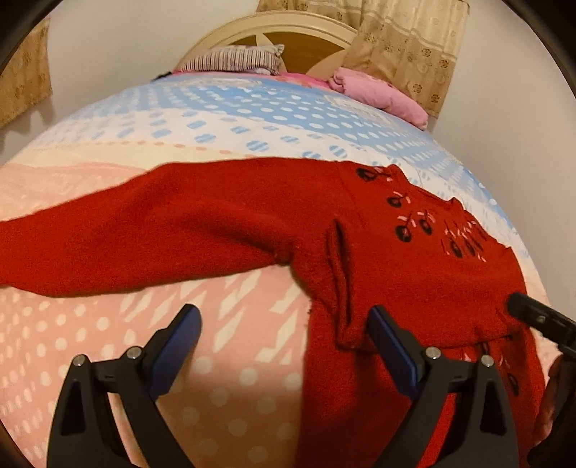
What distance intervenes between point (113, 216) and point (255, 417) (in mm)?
172

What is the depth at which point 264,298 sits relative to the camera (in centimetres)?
13.3

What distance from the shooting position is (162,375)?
6.5 cm

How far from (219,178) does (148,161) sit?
107 millimetres

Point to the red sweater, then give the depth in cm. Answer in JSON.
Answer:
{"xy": [414, 273], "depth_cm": 15.9}

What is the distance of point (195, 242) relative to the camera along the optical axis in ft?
0.477

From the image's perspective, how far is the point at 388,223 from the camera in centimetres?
20.7

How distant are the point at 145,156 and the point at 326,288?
0.254 meters

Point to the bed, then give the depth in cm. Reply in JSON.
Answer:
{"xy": [216, 118], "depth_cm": 32.0}

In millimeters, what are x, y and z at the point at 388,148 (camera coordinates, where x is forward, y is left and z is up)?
(424, -244, 223)

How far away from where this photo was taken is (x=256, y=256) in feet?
0.490

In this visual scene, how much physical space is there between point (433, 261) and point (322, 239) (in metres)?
0.125

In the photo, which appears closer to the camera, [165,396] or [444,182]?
[165,396]

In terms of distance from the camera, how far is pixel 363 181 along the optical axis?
0.256 metres

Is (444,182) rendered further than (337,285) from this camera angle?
Yes

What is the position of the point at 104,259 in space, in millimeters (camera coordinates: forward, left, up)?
(119, 126, -9)

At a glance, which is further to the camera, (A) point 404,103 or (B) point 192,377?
(A) point 404,103

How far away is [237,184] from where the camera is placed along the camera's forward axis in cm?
18.9

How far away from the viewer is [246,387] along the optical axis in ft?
0.313
